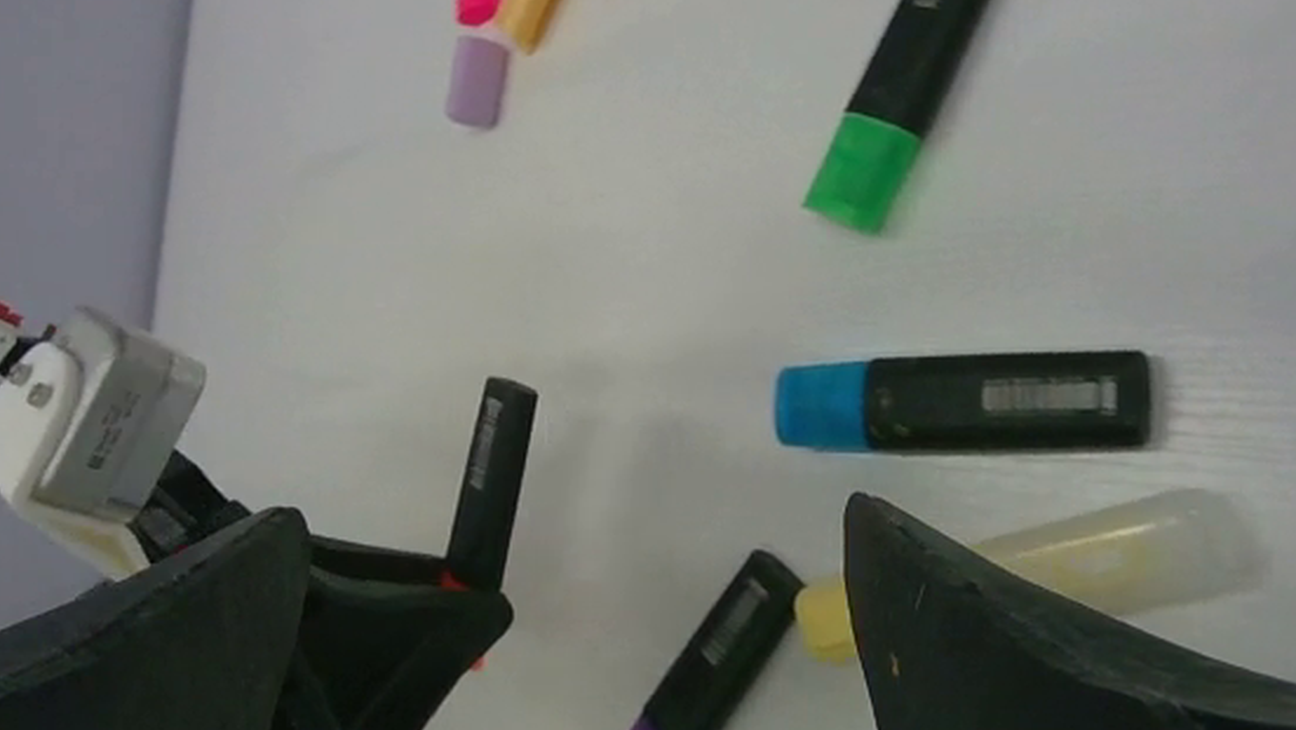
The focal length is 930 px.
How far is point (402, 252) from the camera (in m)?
0.502
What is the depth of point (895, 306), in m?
0.285
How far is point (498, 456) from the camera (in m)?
0.321
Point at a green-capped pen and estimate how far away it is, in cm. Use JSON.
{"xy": [919, 55], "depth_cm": 27.2}
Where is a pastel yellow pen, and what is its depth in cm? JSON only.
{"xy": [1048, 564], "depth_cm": 23.0}
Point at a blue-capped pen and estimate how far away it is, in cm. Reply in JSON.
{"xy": [954, 402], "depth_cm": 25.3}
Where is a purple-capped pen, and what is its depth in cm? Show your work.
Location: (707, 688)
Edges: (671, 665), (733, 707)
Size in the image = sqrt((733 - 671)^2 + (707 - 665)^2) = 75 px
True size ≈ 2.5 cm
Distance = focal length * true size / size in the image = 930 * 2.5 / 75 = 31.0 cm
